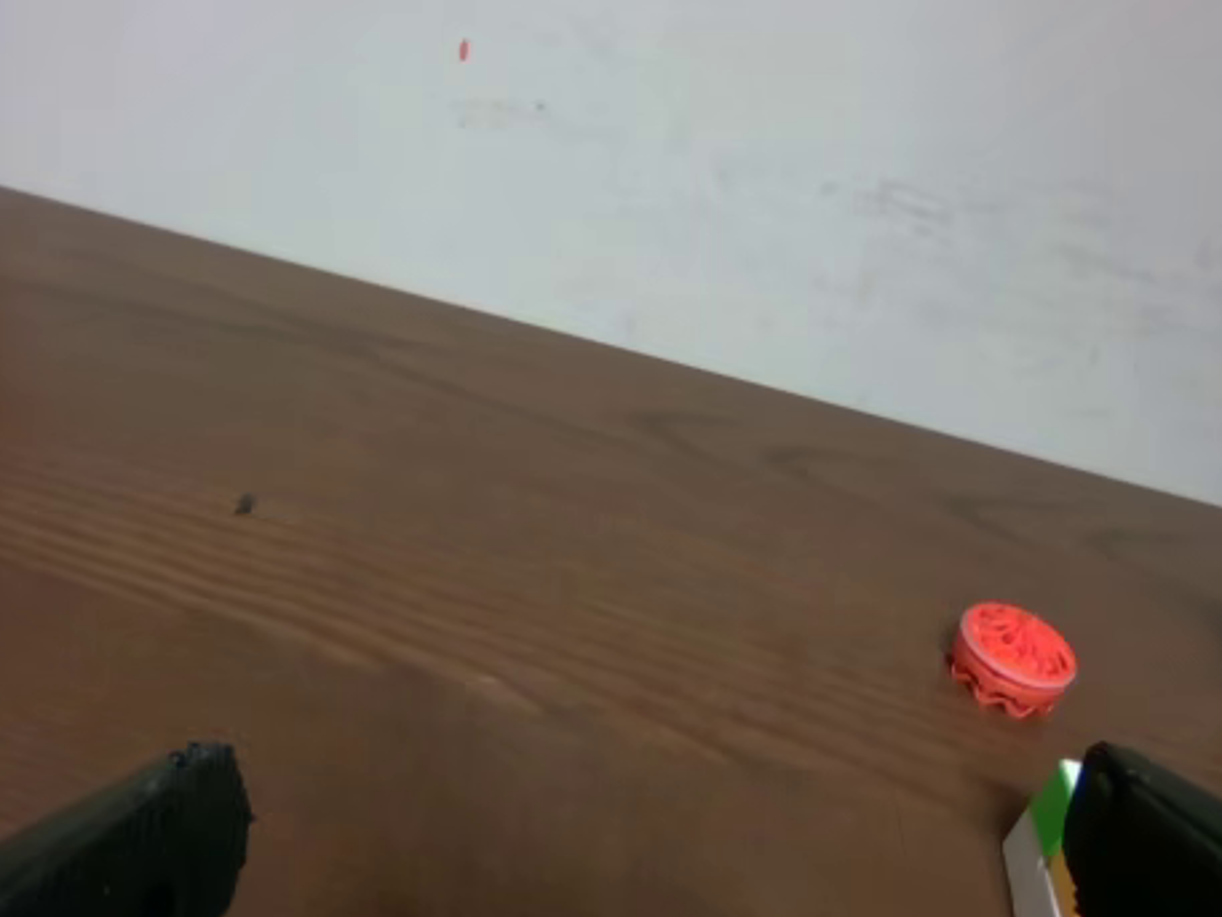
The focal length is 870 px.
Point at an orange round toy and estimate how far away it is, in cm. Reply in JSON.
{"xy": [1014, 659], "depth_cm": 37.6}
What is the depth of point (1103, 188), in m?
0.520
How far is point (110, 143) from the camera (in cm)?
58.6
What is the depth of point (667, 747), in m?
0.324
